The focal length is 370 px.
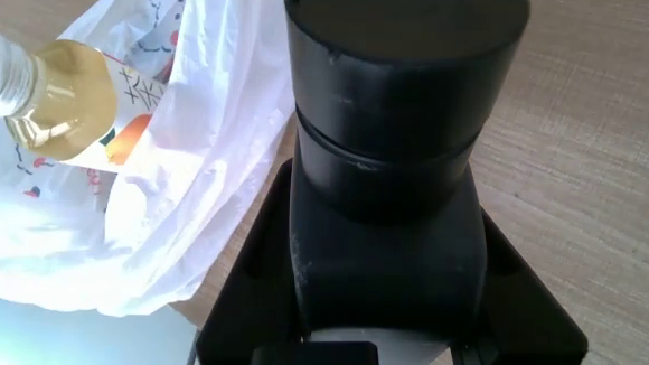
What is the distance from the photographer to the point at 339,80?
0.165 feet

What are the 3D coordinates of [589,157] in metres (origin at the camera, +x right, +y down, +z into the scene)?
(0.168, -0.016, 0.228)

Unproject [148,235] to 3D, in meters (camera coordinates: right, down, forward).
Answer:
(-0.094, 0.029, 0.196)

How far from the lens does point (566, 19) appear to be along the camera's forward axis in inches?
9.68

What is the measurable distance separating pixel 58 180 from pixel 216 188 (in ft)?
0.597

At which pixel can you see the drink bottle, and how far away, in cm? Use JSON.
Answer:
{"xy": [49, 99], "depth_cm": 18.2}

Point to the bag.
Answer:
(196, 188)

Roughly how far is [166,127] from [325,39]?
156 millimetres

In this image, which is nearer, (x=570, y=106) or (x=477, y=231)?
(x=477, y=231)

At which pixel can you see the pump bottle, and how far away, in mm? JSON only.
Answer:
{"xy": [80, 96], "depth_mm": 191}

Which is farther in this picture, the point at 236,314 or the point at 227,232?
the point at 227,232

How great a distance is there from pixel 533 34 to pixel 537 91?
4.2 centimetres

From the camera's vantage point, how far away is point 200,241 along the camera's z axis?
268 mm

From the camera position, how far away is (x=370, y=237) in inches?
2.76

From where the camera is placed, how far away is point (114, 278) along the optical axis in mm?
221

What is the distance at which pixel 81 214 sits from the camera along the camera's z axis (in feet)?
1.012

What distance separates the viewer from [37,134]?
19.0 centimetres

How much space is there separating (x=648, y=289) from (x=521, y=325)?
0.207 meters

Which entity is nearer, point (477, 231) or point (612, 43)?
point (477, 231)

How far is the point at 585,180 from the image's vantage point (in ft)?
0.745
